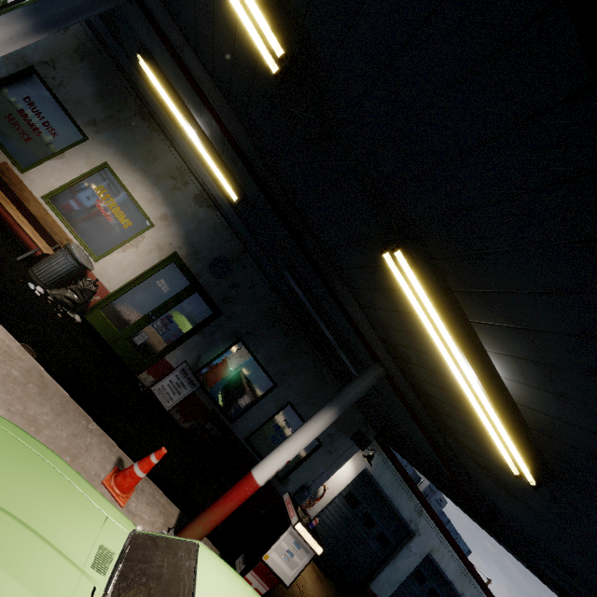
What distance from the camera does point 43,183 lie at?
657 cm

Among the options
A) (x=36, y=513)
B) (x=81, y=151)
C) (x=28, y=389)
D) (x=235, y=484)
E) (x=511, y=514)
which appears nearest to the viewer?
(x=36, y=513)

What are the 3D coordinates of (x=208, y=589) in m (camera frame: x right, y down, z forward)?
(-0.64, 2.06, 2.11)

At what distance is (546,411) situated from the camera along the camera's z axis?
254cm

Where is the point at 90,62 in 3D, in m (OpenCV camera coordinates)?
(-4.68, -5.33, 6.73)

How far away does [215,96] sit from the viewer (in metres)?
3.85

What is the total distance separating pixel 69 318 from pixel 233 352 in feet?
12.0

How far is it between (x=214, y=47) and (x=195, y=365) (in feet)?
21.2

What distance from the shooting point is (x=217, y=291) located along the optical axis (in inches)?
304

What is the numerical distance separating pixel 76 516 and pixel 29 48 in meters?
9.15

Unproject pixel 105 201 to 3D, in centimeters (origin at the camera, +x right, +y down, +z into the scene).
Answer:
(-450, -228, 697)

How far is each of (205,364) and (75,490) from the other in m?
5.46

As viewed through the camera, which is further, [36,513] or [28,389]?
[28,389]

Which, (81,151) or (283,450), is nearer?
(283,450)

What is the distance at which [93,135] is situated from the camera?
6.80 metres

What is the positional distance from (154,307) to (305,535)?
228 inches

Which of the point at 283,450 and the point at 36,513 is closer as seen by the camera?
the point at 36,513

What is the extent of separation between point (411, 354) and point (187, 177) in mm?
6618

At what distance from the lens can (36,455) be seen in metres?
2.21

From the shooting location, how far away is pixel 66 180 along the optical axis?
22.0ft

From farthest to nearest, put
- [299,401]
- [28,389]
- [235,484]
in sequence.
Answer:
1. [299,401]
2. [235,484]
3. [28,389]

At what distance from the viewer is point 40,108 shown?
6.55 m

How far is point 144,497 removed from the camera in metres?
4.23
